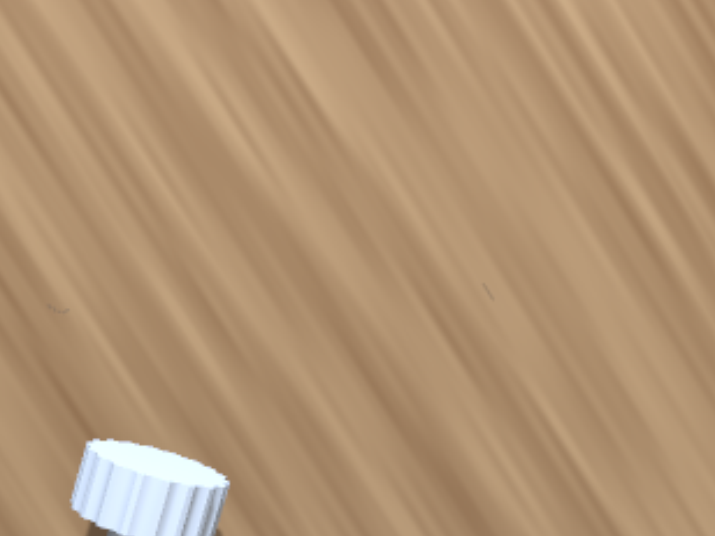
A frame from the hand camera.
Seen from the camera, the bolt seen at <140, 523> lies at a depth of 18.2 cm.
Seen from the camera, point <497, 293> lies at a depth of 20.9 cm.
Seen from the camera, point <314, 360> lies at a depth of 20.7 cm.
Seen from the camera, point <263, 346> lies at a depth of 20.6 cm.
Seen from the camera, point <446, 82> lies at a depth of 20.8 cm.
